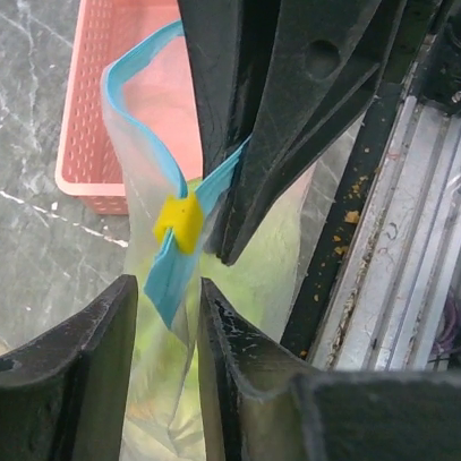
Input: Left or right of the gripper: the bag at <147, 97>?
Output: left
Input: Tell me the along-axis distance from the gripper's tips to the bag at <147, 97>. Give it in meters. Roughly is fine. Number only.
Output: 0.34
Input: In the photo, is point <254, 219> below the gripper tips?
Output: no
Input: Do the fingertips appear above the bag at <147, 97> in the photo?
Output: no
